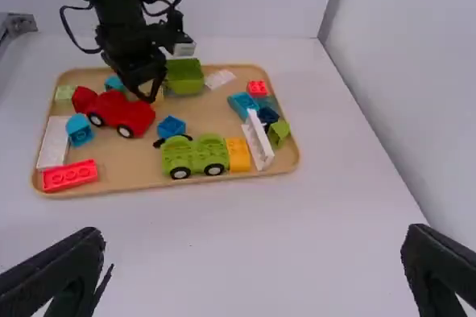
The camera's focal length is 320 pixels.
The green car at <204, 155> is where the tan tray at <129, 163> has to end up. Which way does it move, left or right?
Right.
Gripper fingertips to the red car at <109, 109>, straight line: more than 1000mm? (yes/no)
No.
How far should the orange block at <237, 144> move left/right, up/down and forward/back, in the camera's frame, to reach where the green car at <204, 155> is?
45mm to the left, 15mm down, 32mm back.
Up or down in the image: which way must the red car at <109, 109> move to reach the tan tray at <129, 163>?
Down.
